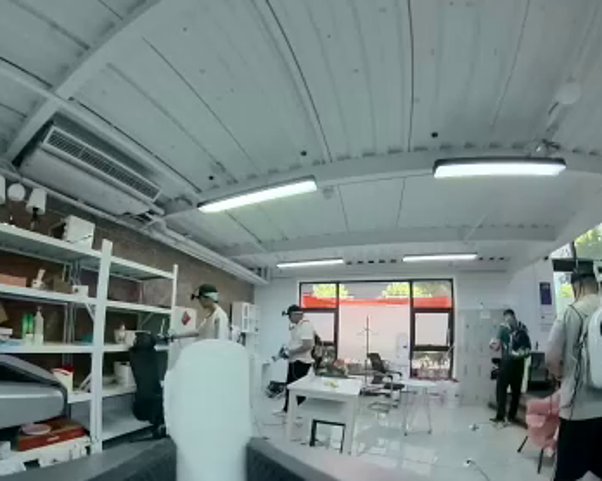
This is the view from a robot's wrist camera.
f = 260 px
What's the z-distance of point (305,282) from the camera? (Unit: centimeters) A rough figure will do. I'd say 636 centimeters.
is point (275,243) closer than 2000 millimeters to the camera No.
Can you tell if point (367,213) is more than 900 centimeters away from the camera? No.
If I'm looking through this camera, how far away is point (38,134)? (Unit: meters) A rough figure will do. I'd estimate 1.47 meters.
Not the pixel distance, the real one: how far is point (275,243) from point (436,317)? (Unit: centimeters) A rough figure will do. ~384 centimeters
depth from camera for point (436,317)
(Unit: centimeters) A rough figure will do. 558 centimeters or so.
